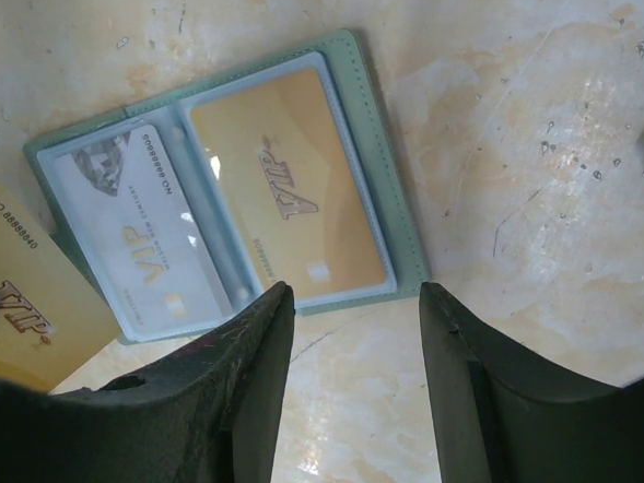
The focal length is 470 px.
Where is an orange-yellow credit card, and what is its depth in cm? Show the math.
Pixel: (276, 144)
Endpoints: (250, 76), (329, 301)
Span in the image = √((329 - 250)² + (301 - 76)²) = 238 px
Real span ≈ 9.7 cm
Distance from the camera = focal length · real span / span in the image = 470 · 9.7 / 238 = 19.2 cm
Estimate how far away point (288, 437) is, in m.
0.239
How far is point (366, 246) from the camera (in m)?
0.191
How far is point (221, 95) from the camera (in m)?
0.182
